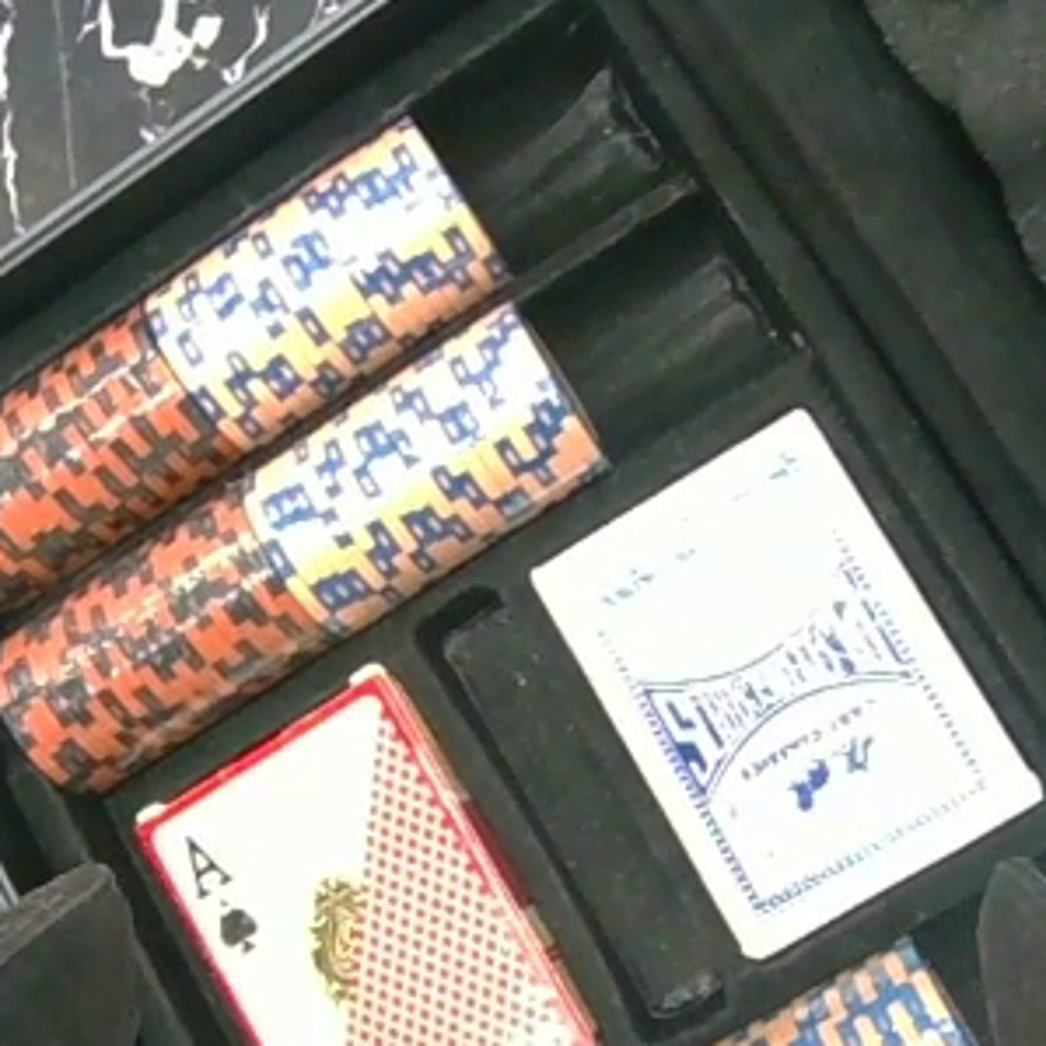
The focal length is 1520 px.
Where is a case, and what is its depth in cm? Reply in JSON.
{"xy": [799, 278], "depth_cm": 28.9}
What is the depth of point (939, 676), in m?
0.29
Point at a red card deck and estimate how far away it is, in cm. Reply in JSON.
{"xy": [376, 946], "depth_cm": 31.5}
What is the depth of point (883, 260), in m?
0.26
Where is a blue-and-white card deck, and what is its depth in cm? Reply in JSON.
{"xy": [788, 690], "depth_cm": 30.2}
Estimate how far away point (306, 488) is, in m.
0.30
